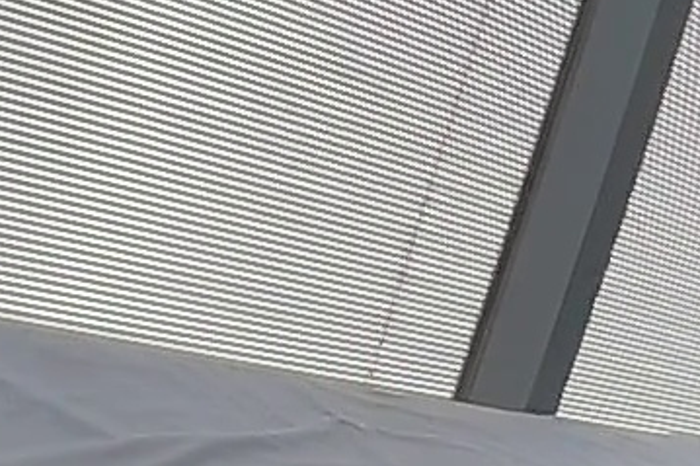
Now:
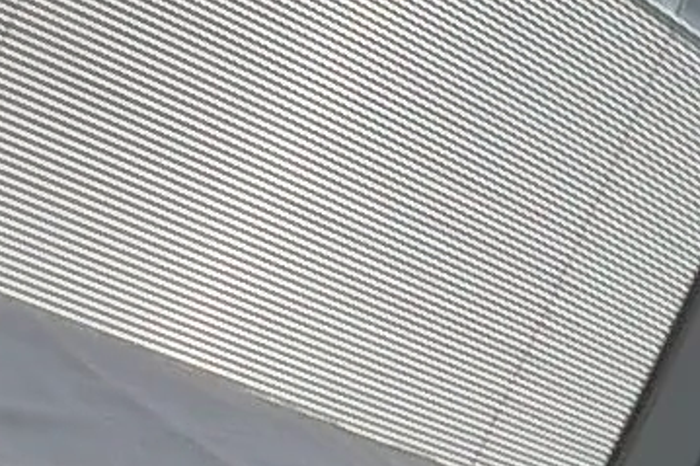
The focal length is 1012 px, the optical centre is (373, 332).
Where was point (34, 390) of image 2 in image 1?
out of view
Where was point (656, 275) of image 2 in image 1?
[502, 143]
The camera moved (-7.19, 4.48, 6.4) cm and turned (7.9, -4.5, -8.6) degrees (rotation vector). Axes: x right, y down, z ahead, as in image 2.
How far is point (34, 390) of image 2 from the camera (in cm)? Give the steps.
In image 1: out of view, so can't triangulate
Depth: about 72.3 cm
